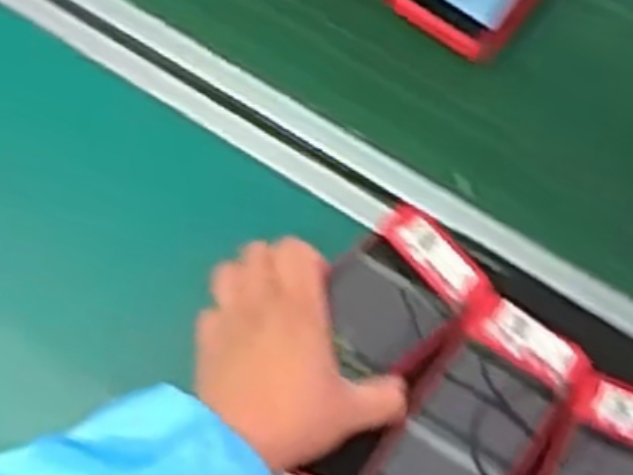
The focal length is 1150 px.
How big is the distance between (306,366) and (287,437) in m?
0.03

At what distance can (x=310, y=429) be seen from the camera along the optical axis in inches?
20.52

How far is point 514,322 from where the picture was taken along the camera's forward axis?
1.850 feet

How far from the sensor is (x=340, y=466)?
54.5 centimetres

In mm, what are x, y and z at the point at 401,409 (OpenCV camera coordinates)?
(41, 83, 550)

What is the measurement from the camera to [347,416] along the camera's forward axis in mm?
533

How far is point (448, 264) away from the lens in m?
0.58

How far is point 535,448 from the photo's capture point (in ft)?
1.80

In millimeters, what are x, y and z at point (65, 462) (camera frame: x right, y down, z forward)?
(-91, 82, 413)

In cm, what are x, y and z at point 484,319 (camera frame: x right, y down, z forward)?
(8.3, 4.1, 56.6)

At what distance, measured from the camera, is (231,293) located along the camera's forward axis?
0.55 meters

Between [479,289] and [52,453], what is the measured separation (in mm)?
242

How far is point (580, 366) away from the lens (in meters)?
0.56

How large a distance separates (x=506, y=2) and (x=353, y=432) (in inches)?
9.89

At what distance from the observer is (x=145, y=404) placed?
0.45m
